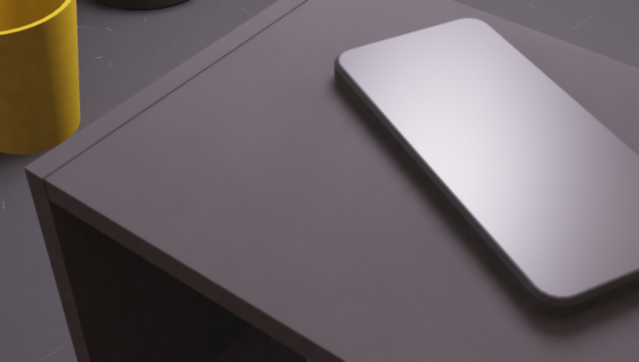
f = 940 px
Check which of the spot at pixel 340,209 and the spot at pixel 206,348 is farther from the camera. Tell me briefly.
=> The spot at pixel 206,348 is the more distant one.
Check which of the spot at pixel 506,115 and the spot at pixel 148,52 is farther from the camera. Tell me briefly.
=> The spot at pixel 148,52 is the more distant one.
Check which of the spot at pixel 388,250 and the spot at pixel 84,231 is farther from the camera. Tell me briefly.
=> The spot at pixel 84,231 is the more distant one.
How far off is the spot at pixel 130,160 from whoever took this picture? Tell me briefly.
=> Roughly 32.1 centimetres from the viewpoint.
Not the pixel distance, the real one: how far is the spot at pixel 130,160 from the spot at pixel 148,52? Tell me briefly.
=> 37.4 centimetres
Distance from the spot at pixel 506,115 to the spot at pixel 340,209? Tell me briefly.
=> 7.0 centimetres or so.
